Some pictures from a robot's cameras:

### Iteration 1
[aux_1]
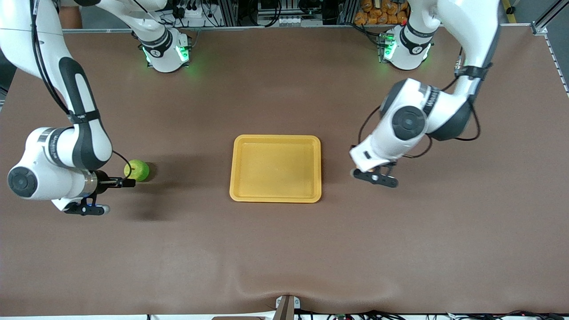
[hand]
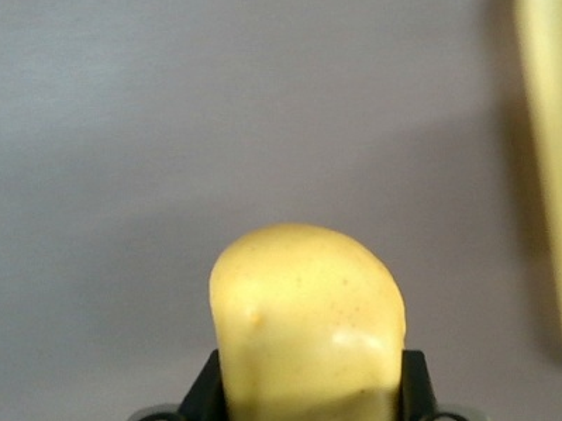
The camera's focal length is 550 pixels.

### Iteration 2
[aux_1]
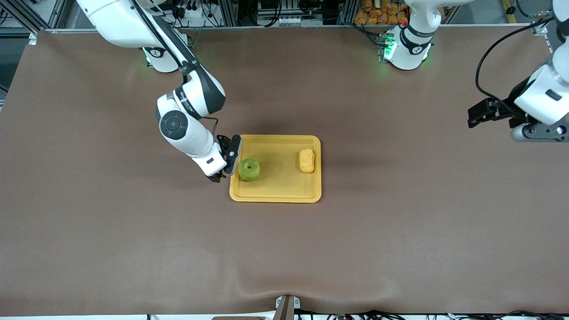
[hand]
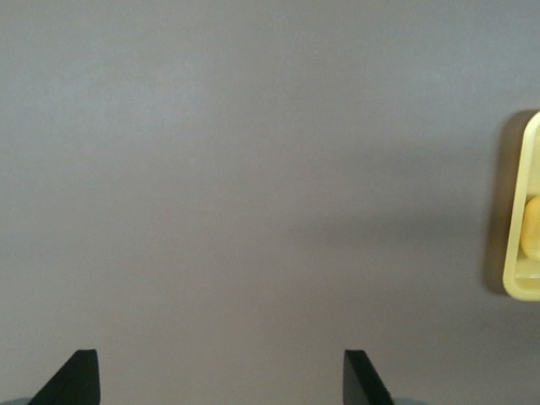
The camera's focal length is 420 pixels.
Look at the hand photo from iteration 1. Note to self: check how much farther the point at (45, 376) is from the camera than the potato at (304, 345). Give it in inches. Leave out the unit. 9.4
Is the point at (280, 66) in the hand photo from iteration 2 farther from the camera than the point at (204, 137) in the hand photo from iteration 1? yes
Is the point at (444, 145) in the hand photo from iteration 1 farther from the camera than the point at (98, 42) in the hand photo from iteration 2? no
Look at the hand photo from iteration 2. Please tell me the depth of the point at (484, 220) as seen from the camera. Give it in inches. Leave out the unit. 23.4
